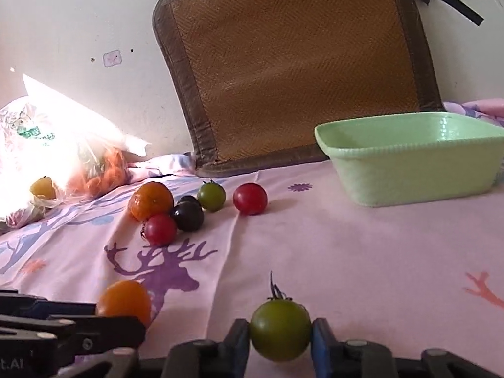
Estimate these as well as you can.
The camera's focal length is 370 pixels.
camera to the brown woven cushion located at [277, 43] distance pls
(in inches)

About 18.8 inches.

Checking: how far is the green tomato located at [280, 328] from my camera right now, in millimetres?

About 134 millimetres.

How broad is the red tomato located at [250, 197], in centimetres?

About 3.1 centimetres.

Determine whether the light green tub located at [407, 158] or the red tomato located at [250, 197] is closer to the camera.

The light green tub.

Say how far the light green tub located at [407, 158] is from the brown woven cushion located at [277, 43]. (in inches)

About 13.0 inches.

